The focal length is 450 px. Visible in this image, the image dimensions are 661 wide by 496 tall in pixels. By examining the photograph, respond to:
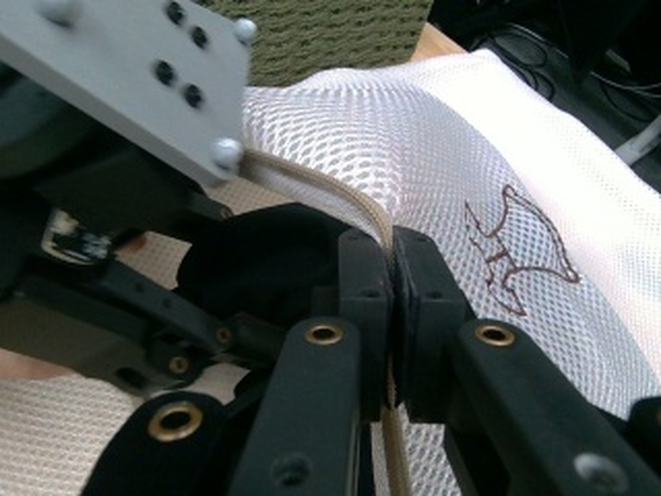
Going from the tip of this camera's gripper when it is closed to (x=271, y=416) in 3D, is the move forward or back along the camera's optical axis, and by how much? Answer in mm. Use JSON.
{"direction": "back", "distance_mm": 55}

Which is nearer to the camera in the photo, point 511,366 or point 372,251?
point 511,366

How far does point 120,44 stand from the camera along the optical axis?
3.61 inches

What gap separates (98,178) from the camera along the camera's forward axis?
0.325 ft

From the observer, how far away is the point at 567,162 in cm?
34.5

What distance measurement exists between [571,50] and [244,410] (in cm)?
189.8

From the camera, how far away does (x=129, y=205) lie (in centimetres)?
10.8

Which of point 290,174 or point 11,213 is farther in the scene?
point 290,174

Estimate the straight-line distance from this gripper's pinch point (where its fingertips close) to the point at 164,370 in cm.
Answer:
5.7

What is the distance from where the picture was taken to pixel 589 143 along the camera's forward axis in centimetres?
34.9

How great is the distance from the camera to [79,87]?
8.1 cm

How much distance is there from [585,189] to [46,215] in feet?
1.15

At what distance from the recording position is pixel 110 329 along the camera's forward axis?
0.12m

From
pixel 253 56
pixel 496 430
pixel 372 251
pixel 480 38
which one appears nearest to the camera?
pixel 496 430

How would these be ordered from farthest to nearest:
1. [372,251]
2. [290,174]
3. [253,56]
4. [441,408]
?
1. [253,56]
2. [290,174]
3. [372,251]
4. [441,408]

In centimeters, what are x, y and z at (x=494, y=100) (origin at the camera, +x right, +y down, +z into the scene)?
(13.4, -12.0, 36.2)

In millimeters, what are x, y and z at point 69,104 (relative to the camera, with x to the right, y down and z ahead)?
(-50, -27, 86)

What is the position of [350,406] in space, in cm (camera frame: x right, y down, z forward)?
(0.3, 2.1, 5.9)

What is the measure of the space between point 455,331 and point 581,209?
306 mm

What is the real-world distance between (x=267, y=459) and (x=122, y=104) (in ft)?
0.23

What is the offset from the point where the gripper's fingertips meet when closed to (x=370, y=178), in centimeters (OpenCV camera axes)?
(0.2, -3.0, 4.0)

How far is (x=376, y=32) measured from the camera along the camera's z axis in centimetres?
34.6

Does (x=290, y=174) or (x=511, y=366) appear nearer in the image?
(x=511, y=366)

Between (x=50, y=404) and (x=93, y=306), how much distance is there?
12.5 centimetres

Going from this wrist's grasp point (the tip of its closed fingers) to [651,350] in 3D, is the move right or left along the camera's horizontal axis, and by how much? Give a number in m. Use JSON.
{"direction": "right", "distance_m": 0.198}

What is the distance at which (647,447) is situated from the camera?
0.06 metres

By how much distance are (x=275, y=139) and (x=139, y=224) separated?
55 mm
